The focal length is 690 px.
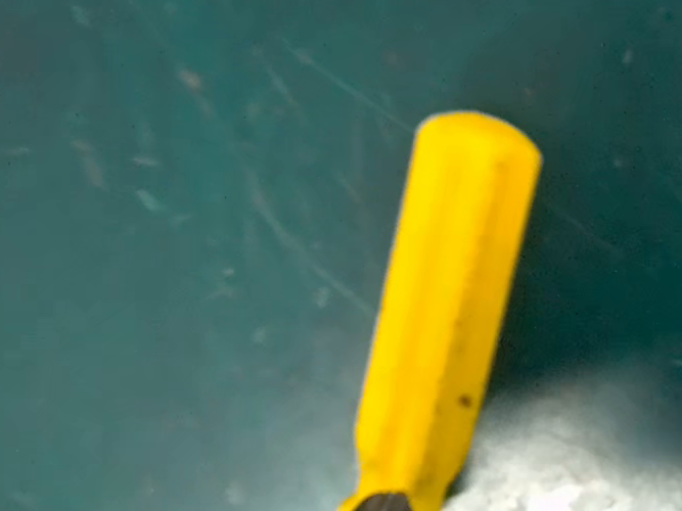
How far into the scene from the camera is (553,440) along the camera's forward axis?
0.121 metres

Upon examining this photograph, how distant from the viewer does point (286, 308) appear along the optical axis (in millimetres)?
133

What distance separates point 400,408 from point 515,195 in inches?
1.40

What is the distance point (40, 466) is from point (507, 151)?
0.102 metres

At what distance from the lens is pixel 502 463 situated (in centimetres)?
12.5

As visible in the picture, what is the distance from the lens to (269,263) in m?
0.133

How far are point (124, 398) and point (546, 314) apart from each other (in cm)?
7.6

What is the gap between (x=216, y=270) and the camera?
136 millimetres

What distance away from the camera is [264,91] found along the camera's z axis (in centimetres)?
12.6

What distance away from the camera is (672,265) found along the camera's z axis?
0.349ft

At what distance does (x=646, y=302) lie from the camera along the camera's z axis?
4.31 inches

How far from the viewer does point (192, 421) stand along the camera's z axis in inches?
5.69

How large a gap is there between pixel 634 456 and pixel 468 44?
0.072m

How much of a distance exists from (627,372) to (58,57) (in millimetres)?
108

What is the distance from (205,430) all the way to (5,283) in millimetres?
42

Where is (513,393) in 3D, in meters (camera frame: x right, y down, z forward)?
(0.030, 0.023, 0.121)

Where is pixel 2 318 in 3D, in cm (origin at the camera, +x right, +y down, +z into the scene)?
(-5.4, 0.8, 15.2)

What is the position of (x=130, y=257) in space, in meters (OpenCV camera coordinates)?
(-0.033, -0.001, 0.142)
